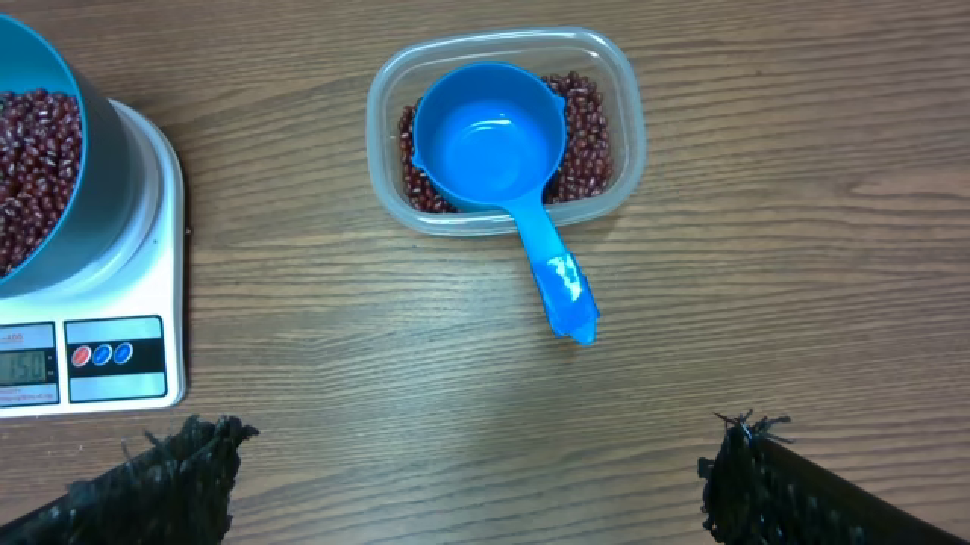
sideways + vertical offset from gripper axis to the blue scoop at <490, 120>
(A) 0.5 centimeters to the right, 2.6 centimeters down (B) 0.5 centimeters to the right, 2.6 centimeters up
(B)
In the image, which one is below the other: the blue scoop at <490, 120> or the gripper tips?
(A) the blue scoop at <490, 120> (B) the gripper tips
(B)
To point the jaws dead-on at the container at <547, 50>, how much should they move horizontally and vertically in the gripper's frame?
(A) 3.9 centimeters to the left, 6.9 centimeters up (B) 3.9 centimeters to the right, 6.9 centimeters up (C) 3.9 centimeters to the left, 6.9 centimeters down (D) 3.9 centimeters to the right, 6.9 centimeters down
(B)
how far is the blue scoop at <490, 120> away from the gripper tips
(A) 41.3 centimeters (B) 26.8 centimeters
(B)
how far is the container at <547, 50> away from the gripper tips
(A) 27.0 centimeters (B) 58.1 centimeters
(A)
